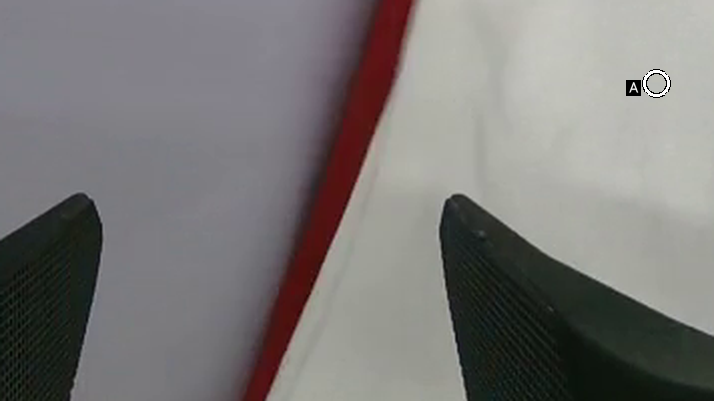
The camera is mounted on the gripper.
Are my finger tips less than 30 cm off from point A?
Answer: Yes
